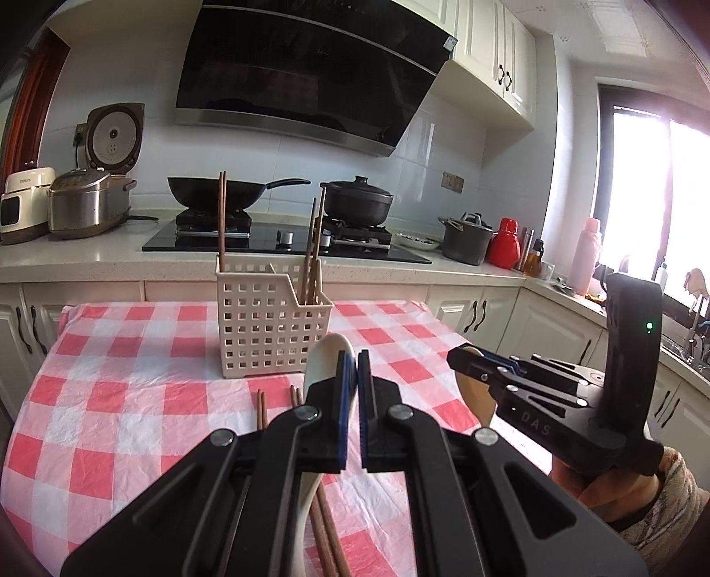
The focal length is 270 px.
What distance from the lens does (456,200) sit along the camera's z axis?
1.47 metres

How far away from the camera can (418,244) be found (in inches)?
40.98

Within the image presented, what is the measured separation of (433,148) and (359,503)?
1.50 metres

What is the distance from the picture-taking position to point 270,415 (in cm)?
28.3

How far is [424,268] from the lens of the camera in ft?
2.43

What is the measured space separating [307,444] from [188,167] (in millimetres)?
1102

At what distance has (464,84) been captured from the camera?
35.83 inches

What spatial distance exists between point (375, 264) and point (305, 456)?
62.0 centimetres

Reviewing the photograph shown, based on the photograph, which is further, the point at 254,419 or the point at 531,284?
the point at 531,284

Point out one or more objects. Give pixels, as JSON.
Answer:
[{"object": "white spoon", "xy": [329, 355]}]

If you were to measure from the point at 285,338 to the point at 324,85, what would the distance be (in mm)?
888

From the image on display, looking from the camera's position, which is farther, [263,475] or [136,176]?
[136,176]

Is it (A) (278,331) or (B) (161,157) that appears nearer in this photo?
(A) (278,331)

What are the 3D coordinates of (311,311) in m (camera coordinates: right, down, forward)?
(-0.052, 0.024, 0.338)

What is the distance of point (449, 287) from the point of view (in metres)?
0.83

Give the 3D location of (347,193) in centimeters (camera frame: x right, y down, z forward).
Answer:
(-1.9, -29.9, 79.5)

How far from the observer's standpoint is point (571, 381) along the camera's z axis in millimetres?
144

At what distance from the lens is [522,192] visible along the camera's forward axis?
4.031 feet
